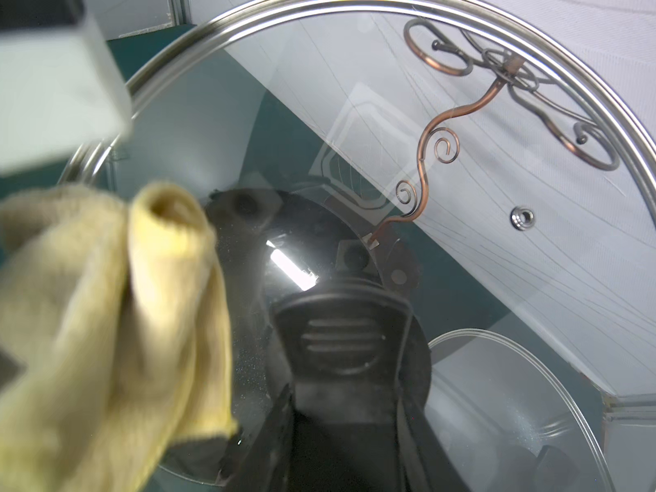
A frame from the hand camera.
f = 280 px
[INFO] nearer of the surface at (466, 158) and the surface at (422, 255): surface at (466, 158)
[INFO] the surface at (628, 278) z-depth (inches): 15.2
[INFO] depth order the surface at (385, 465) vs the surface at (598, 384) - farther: surface at (598, 384)
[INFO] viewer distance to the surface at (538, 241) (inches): 17.3
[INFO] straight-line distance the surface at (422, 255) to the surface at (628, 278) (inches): 11.5
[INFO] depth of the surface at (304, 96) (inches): 24.4
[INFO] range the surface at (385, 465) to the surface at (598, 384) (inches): 26.2
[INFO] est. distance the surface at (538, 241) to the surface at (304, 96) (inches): 21.0
